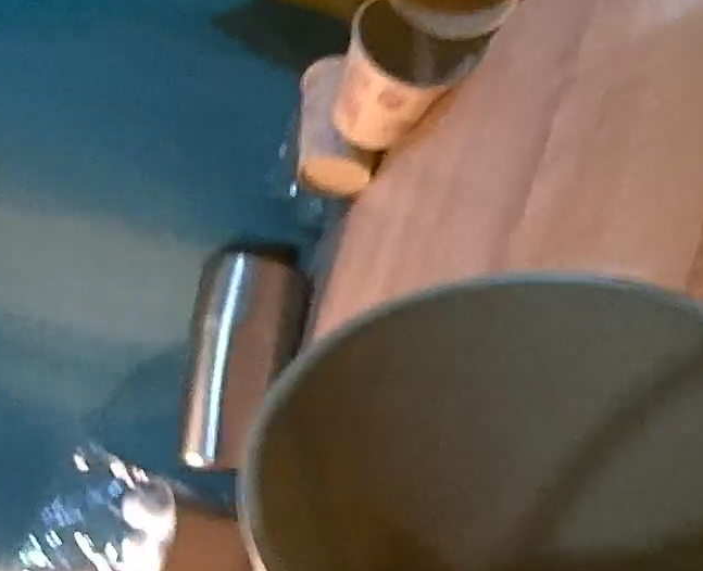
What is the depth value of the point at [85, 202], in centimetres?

54.0cm

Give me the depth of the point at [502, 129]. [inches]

11.3in

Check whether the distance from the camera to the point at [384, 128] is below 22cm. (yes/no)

no

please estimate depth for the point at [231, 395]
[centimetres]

46.8cm

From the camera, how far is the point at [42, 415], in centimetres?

53.5cm

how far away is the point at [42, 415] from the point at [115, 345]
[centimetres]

8.9cm

